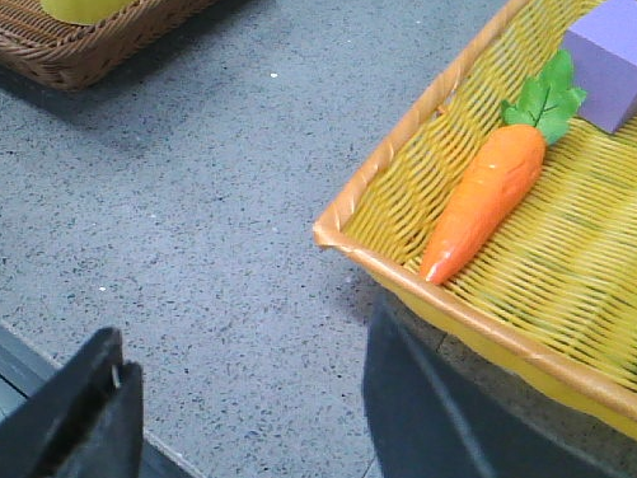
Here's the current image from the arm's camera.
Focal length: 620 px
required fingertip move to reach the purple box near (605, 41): Right 236mm / up 22mm / forward 327mm.
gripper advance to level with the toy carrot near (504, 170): 263mm.
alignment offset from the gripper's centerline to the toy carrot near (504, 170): Right 156mm / down 47mm.
